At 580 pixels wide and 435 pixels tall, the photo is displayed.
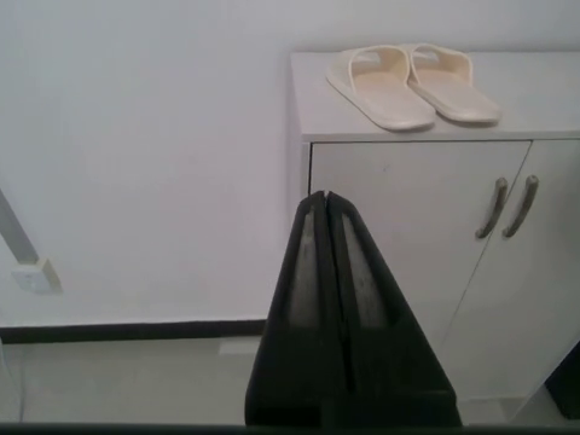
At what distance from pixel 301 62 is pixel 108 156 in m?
0.322

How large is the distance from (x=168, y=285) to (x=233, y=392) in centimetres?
25.8

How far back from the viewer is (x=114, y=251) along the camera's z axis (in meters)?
0.705

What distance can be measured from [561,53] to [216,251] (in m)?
0.625

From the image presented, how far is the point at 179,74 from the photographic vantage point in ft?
1.720

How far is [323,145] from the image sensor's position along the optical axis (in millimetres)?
335

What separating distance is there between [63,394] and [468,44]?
0.956 metres

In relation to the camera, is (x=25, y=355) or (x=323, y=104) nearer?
(x=323, y=104)

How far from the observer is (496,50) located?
0.543m

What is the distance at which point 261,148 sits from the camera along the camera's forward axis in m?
0.596

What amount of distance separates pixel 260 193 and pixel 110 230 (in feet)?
0.885

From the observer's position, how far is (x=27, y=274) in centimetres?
69.6

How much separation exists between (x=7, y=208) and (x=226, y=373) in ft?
1.676

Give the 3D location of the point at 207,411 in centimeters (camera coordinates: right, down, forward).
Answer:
(-16.6, 38.7, 76.8)

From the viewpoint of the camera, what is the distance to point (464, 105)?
349 mm

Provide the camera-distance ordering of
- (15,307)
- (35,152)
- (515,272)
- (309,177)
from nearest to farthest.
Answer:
(309,177), (515,272), (35,152), (15,307)

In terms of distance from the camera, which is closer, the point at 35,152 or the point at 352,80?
the point at 352,80

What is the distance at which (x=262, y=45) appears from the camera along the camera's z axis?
20.16 inches

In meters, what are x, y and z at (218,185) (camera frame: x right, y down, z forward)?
(-0.117, -0.052, 0.632)

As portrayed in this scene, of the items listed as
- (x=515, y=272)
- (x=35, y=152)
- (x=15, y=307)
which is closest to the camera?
(x=515, y=272)

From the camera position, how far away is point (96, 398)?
775mm

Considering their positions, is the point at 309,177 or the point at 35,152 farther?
the point at 35,152

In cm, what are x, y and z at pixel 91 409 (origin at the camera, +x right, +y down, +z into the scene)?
(-39.5, 38.0, 76.1)
